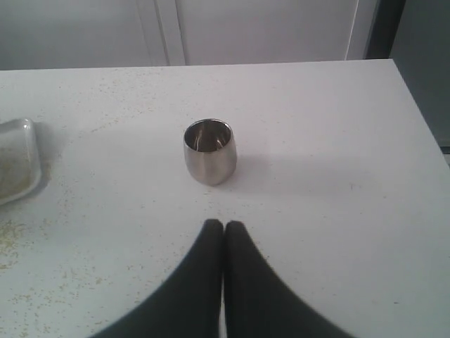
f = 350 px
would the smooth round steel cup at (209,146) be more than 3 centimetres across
Yes.
